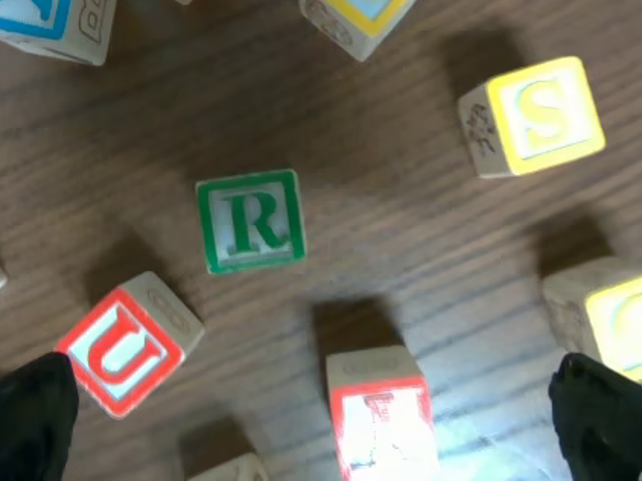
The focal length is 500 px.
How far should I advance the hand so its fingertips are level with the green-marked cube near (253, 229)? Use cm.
Approx. 5.9 cm.
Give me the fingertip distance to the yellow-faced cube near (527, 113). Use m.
Approx. 0.104 m.
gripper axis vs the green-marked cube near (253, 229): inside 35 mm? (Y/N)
Y.
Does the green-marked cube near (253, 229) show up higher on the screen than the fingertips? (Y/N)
Y.
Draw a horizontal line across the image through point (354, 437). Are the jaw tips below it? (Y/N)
N.
